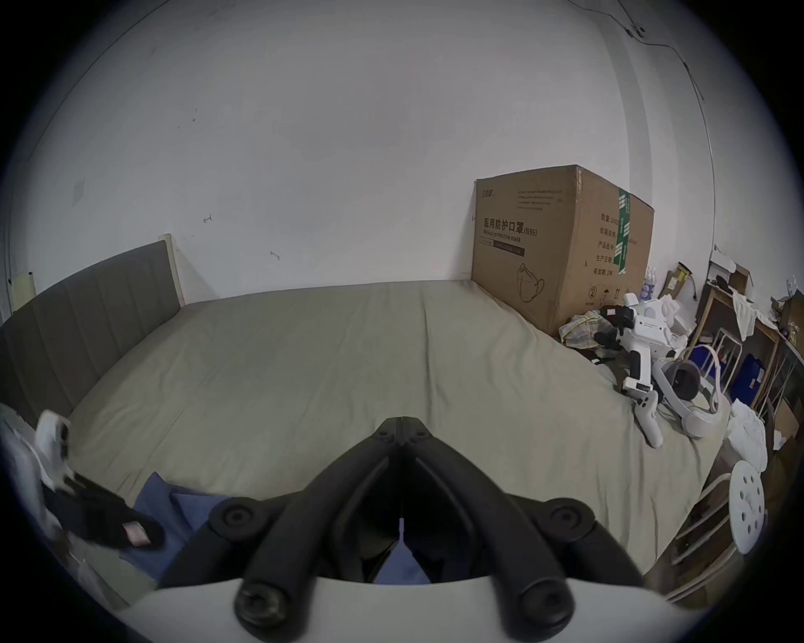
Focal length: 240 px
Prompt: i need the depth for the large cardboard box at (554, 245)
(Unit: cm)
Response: 56.8 cm

